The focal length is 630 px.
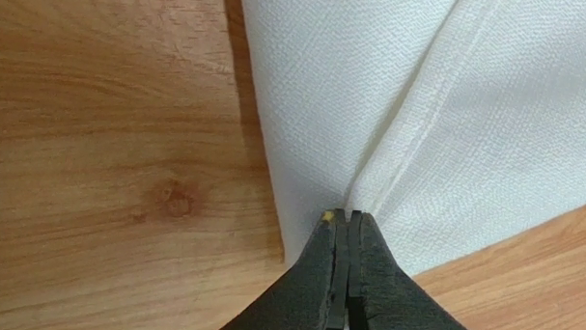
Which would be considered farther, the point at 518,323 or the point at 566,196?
the point at 518,323

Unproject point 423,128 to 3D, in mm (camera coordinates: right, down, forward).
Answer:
(34, -10, 162)

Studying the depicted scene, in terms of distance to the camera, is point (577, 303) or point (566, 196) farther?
point (577, 303)

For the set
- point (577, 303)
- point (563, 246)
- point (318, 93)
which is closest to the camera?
point (318, 93)

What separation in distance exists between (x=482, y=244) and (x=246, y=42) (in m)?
0.096

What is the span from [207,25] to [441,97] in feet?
0.213

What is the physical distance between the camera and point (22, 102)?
12.3cm

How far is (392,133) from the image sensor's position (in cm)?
15.9

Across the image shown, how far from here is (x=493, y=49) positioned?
0.538 ft

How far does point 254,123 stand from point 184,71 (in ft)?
0.072

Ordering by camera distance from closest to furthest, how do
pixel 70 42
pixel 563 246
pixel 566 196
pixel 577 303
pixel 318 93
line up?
pixel 70 42, pixel 318 93, pixel 566 196, pixel 563 246, pixel 577 303

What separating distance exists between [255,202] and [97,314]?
0.146 ft

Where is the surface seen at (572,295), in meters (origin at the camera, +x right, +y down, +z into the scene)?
(0.118, 0.055, 0.255)

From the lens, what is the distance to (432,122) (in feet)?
0.533

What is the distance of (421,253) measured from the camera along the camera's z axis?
0.175 metres

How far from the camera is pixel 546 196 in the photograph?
0.185 meters

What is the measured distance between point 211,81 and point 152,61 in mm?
14

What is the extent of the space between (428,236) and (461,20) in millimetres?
59

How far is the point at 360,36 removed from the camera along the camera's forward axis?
0.146 metres

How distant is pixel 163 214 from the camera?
0.484 feet

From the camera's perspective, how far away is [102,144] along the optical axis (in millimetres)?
134

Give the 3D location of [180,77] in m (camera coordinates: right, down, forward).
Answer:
(-0.024, -0.019, 0.135)
